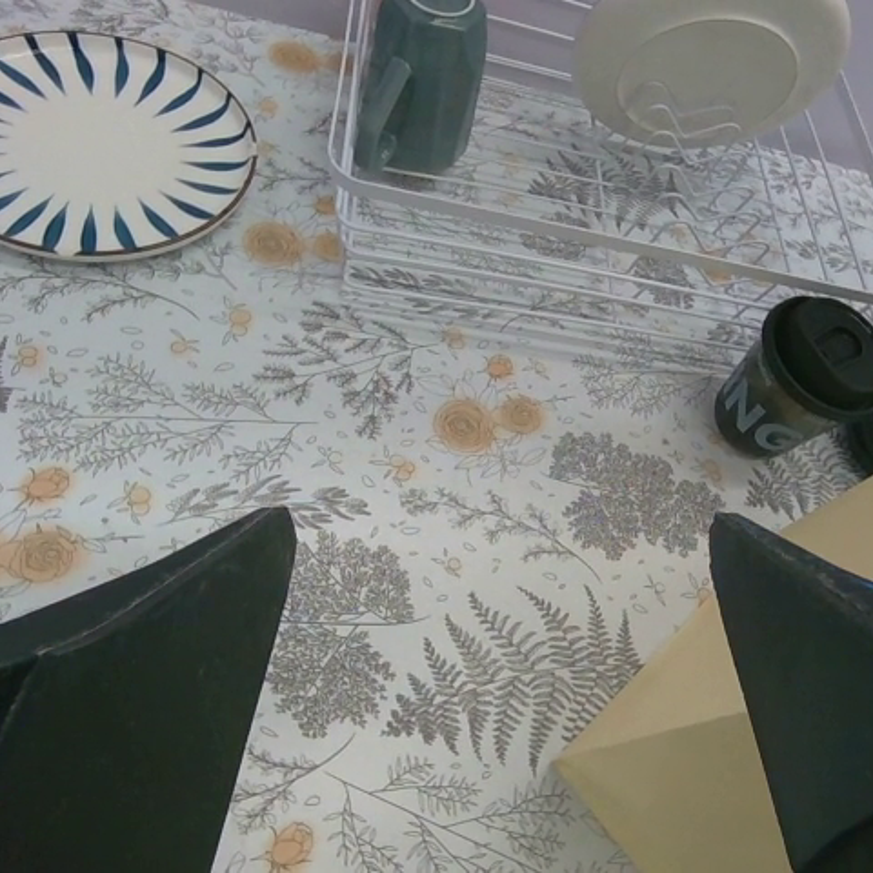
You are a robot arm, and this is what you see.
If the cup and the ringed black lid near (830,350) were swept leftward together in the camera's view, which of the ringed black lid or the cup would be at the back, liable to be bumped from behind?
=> the ringed black lid
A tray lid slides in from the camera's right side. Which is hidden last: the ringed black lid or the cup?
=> the cup
